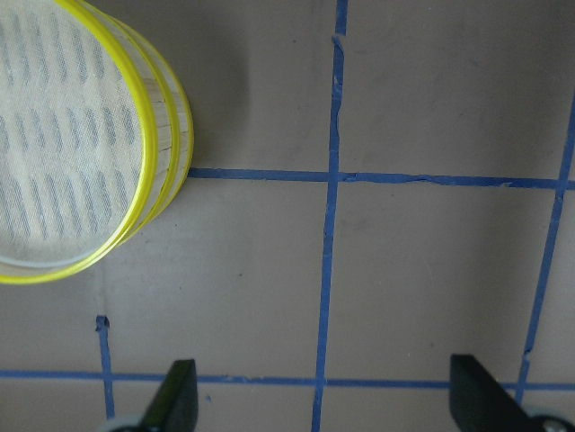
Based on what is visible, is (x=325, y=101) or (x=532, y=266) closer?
(x=325, y=101)

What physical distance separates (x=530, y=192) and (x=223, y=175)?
0.315 meters

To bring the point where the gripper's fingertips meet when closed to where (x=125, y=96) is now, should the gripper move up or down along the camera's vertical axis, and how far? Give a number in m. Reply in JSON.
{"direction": "up", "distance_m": 0.146}

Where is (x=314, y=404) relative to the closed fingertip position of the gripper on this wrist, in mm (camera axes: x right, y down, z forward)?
(18, 163, 331)

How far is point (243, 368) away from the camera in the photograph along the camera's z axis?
0.478 metres

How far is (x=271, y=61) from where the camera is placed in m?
0.395

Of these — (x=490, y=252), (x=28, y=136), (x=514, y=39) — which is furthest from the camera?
(x=490, y=252)

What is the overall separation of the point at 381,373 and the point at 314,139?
27.8cm

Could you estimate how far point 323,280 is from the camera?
17.78 inches

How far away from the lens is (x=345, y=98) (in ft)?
1.326

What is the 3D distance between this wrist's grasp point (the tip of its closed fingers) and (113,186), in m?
0.241

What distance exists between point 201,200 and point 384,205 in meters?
0.188

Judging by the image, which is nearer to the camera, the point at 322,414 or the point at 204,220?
the point at 204,220

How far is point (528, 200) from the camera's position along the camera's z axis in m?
0.431

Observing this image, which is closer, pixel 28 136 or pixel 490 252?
pixel 28 136

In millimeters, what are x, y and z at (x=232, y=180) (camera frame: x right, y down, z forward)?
(-58, -36, 423)

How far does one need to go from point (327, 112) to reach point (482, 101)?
15.0 centimetres

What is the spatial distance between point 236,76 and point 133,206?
0.171 metres

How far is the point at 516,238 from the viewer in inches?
17.36

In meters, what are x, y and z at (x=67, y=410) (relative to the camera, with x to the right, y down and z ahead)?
(-0.262, 0.230, 0.492)

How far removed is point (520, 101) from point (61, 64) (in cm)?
40.6

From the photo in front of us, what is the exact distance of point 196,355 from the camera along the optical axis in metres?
0.474

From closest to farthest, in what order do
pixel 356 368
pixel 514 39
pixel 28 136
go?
pixel 28 136 → pixel 514 39 → pixel 356 368

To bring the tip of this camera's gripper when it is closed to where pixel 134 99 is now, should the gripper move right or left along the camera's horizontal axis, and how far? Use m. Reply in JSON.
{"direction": "left", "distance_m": 0.116}

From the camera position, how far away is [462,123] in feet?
1.348

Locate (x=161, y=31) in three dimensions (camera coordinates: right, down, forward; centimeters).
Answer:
(-11.9, -17.1, 38.8)

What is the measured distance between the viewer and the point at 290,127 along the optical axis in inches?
16.16
